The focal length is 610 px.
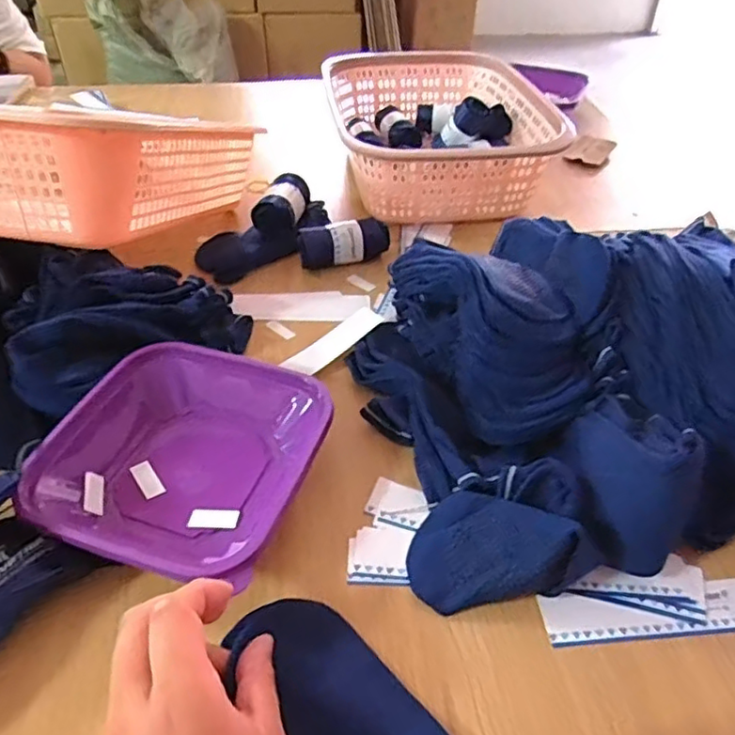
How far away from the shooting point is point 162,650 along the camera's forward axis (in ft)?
0.938

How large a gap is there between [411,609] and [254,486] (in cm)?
14.5

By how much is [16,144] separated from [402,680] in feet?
1.483

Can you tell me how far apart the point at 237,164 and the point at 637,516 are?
587 mm

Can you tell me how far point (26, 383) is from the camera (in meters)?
0.478

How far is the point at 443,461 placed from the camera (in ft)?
1.476

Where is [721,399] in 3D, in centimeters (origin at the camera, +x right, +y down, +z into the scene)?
(23.5, 2.2, 40.7)

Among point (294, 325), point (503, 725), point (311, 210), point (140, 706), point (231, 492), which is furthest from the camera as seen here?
point (311, 210)

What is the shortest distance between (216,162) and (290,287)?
0.204 metres

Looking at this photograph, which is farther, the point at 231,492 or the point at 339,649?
the point at 231,492

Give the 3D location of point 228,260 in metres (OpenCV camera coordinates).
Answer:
(-0.149, -0.115, 0.658)

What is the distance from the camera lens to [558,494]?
0.401 meters

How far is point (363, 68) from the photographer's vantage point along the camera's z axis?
34.82 inches

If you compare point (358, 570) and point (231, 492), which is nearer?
point (358, 570)

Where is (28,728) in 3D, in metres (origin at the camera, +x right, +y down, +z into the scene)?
(-0.188, 0.201, 0.340)

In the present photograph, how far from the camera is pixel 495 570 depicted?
38.7 centimetres

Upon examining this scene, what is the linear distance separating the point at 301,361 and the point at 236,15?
7.989 ft

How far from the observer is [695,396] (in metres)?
0.417

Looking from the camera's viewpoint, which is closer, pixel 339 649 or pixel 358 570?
pixel 339 649

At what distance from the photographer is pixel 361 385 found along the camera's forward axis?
53.2 cm

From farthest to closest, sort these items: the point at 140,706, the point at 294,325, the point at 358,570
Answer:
the point at 294,325 → the point at 358,570 → the point at 140,706

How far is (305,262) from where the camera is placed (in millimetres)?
654

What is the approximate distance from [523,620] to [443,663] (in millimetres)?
59
